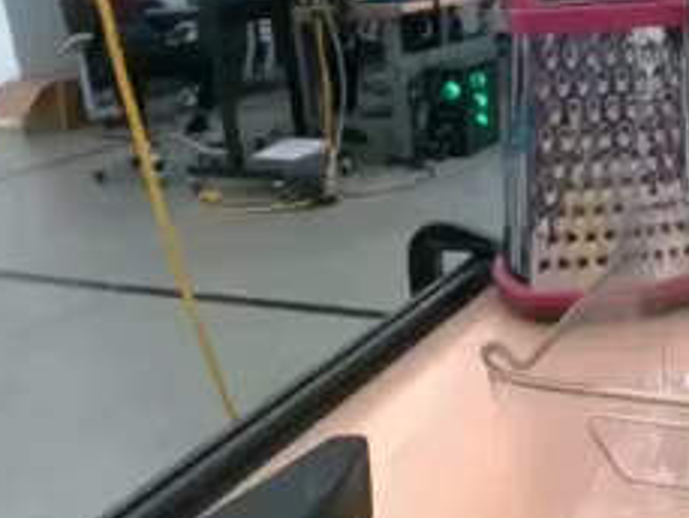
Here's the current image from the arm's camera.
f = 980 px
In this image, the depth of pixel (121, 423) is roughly 9 feet.
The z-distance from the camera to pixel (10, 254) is 14 feet.
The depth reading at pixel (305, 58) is 16 feet.
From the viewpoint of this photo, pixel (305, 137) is 17 feet away.
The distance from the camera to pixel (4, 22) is 21 feet.
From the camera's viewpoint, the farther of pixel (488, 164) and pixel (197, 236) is pixel (488, 164).
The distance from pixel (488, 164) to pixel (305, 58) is 3 feet.
